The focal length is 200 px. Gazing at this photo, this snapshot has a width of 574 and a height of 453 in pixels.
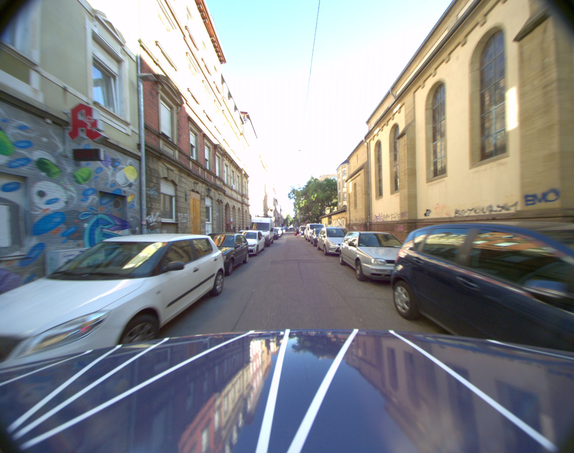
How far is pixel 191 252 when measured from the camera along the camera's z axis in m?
3.95

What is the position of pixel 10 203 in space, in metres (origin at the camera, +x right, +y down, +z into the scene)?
(-5.86, -0.53, 4.25)

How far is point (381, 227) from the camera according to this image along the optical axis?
14663mm

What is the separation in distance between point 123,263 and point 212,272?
158 centimetres

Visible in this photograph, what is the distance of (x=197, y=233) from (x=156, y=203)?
4241 mm

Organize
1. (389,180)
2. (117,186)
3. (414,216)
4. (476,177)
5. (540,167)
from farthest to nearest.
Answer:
1. (389,180)
2. (414,216)
3. (476,177)
4. (117,186)
5. (540,167)

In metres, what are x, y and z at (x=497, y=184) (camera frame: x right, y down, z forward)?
(6.77, -1.44, 6.51)

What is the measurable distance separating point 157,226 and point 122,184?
2138mm

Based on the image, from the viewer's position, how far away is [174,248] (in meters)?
3.50

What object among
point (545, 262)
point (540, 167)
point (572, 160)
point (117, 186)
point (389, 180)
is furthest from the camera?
point (389, 180)

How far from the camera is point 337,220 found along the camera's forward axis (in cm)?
2858

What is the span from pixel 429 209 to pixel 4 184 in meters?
13.8

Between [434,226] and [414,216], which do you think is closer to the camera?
[434,226]

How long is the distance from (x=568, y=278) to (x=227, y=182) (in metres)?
19.8

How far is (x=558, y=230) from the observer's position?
4.58 meters

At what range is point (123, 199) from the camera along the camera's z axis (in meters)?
6.93

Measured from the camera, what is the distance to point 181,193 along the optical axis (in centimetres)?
1046

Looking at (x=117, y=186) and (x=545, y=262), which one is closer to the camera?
(x=545, y=262)

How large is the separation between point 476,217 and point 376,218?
8520mm

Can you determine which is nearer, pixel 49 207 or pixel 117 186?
pixel 49 207

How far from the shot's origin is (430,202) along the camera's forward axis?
9.64m

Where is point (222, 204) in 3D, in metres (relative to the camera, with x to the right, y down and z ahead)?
(-5.57, -2.05, 17.16)

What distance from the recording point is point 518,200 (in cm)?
591
